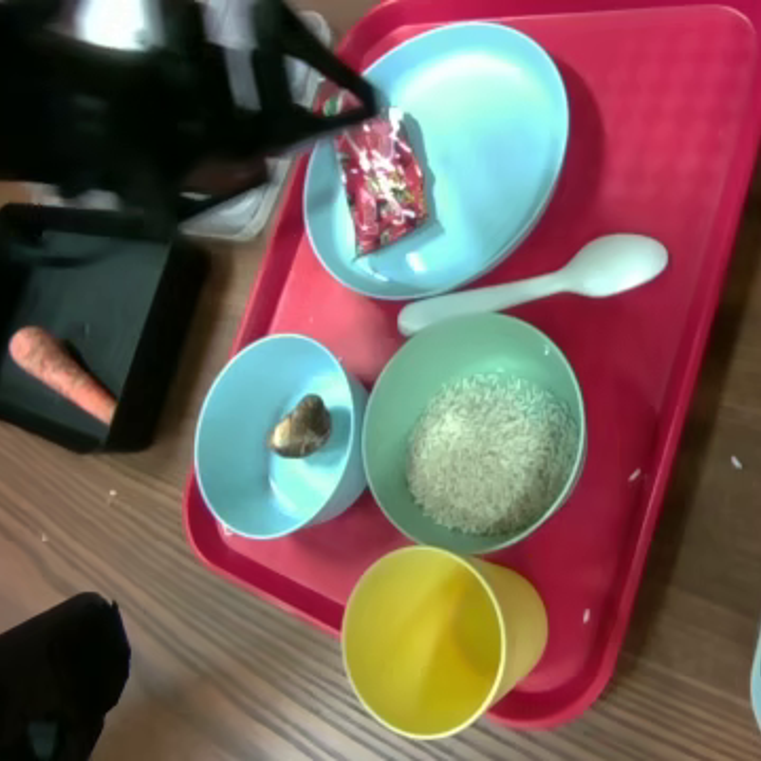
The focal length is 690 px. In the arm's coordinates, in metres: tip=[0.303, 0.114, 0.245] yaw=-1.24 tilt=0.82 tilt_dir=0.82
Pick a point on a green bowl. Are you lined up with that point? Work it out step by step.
Green bowl: pixel (474, 432)
Going straight down, the gripper lands at: (688, 591)
Error right in the image ≈ -0.101 m
Error up in the image ≈ 0.080 m
Image right, in the arm's axes = (cos(yaw), sin(yaw)) = (cos(-1.24), sin(-1.24)) = (0.325, -0.946)
Image up, in the arm's axes = (-sin(yaw), cos(yaw)) = (0.946, 0.325)
Move = error right × image right + error up × image up = -0.101 × (0.325, -0.946) + 0.080 × (0.946, 0.325) = (0.043, 0.122) m
Target = tip + move = (0.303, 0.114) + (0.043, 0.122) = (0.346, 0.236) m
Length of the move = √(0.043² + 0.122²) = 0.129 m
Lined up (within 0.02 m)? 0.129 ≥ 0.02, so no
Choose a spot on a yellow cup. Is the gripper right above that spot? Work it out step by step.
Yellow cup: pixel (447, 639)
Going straight down, the gripper lands at: (688, 591)
Error right in the image ≈ -0.115 m
Error up in the image ≈ -0.025 m
Image right, in the arm's axes = (cos(yaw), sin(yaw)) = (cos(-1.24), sin(-1.24)) = (0.325, -0.946)
Image up, in the arm's axes = (-sin(yaw), cos(yaw)) = (0.946, 0.325)
Move = error right × image right + error up × image up = -0.115 × (0.325, -0.946) + (-0.025) × (0.946, 0.325) = (-0.061, 0.101) m
Target = tip + move = (0.303, 0.114) + (-0.061, 0.101) = (0.242, 0.215) m
Length of the move = √((-0.061)² + 0.101²) = 0.118 m
Lined up (within 0.02 m)? 0.118 ≥ 0.02, so no
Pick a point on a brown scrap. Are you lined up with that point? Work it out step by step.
Brown scrap: pixel (301, 430)
Going straight down, the gripper lands at: (688, 591)
Error right in the image ≈ -0.203 m
Error up in the image ≈ 0.087 m
Image right, in the arm's axes = (cos(yaw), sin(yaw)) = (cos(-1.24), sin(-1.24)) = (0.325, -0.946)
Image up, in the arm's axes = (-sin(yaw), cos(yaw)) = (0.946, 0.325)
Move = error right × image right + error up × image up = -0.203 × (0.325, -0.946) + 0.087 × (0.946, 0.325) = (0.016, 0.220) m
Target = tip + move = (0.303, 0.114) + (0.016, 0.220) = (0.319, 0.334) m
Length of the move = √(0.016² + 0.220²) = 0.221 m
Lined up (within 0.02 m)? 0.221 ≥ 0.02, so no
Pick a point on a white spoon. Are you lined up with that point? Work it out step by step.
White spoon: pixel (544, 286)
Going straight down, the gripper lands at: (688, 591)
Error right in the image ≈ -0.062 m
Error up in the image ≈ 0.160 m
Image right, in the arm's axes = (cos(yaw), sin(yaw)) = (cos(-1.24), sin(-1.24)) = (0.325, -0.946)
Image up, in the arm's axes = (-sin(yaw), cos(yaw)) = (0.946, 0.325)
Move = error right × image right + error up × image up = -0.062 × (0.325, -0.946) + 0.160 × (0.946, 0.325) = (0.131, 0.111) m
Target = tip + move = (0.303, 0.114) + (0.131, 0.111) = (0.434, 0.225) m
Length of the move = √(0.131² + 0.111²) = 0.172 m
Lined up (within 0.02 m)? 0.172 ≥ 0.02, so no
